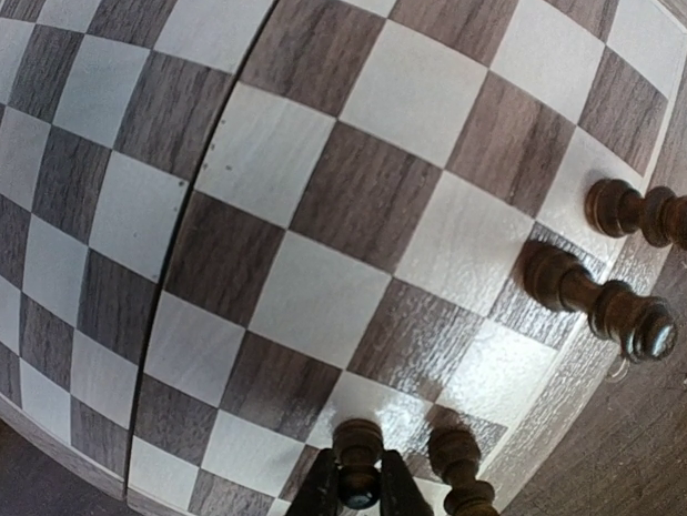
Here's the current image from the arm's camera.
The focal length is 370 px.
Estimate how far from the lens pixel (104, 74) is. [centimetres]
approx. 8.7 centimetres

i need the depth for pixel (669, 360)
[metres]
approx. 0.126 metres

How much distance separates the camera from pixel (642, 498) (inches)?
approx. 5.7 inches

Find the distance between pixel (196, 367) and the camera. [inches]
approx. 4.1 inches

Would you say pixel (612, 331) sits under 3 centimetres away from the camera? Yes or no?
no

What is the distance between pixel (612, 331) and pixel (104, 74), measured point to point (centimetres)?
approx. 14.6 centimetres

